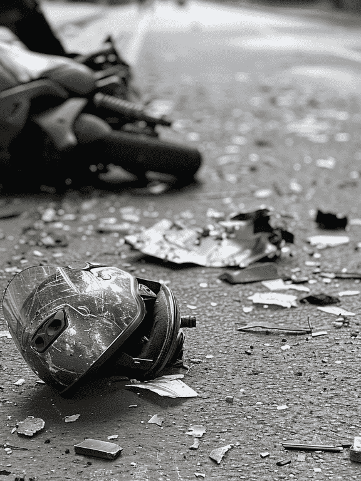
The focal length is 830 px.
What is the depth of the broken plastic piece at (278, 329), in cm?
343.0
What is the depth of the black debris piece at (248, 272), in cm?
408.2
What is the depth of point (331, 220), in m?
4.93
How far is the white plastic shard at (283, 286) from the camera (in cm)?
394.9
